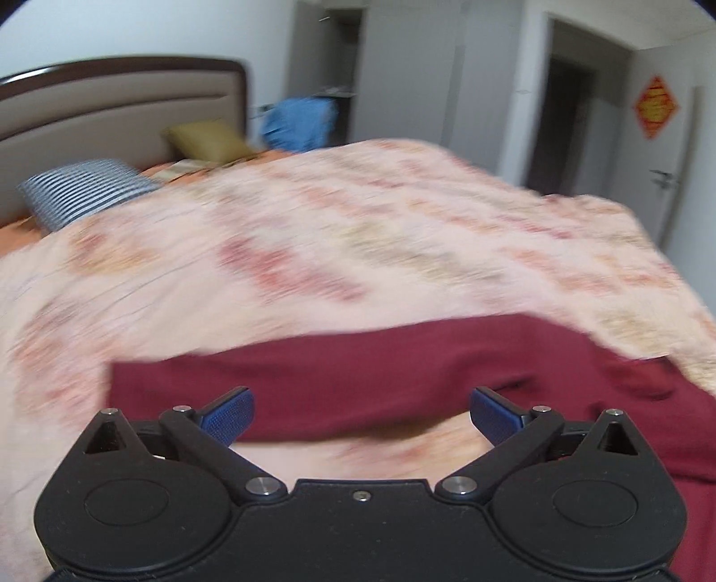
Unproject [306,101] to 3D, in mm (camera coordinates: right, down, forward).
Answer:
(-417, -1560, 2162)

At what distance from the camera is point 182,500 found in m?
0.052

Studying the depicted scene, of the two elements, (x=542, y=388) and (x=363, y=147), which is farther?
(x=363, y=147)

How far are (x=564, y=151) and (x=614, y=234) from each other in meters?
3.275

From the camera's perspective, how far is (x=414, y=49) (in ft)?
6.739

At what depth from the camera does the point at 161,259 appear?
17.09 inches

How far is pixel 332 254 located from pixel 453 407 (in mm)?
314

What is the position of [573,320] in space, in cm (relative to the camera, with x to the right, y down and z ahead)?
(32.6, 1.8, 44.2)

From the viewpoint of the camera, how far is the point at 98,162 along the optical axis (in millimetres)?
779

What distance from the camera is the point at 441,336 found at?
0.355m

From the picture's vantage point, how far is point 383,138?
2.521 metres

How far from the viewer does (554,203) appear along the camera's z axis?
121.1cm

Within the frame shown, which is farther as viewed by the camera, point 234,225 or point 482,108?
point 482,108

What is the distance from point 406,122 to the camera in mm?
2400

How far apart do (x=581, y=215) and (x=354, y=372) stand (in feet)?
4.155

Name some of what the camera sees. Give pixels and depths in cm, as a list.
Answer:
- striped pillow (85,193): 64.6 cm
- olive cushion (206,141): 127.3 cm
- padded headboard (112,103): 87.7 cm

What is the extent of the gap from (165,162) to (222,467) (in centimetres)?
162.7

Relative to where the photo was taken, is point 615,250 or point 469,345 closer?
point 469,345
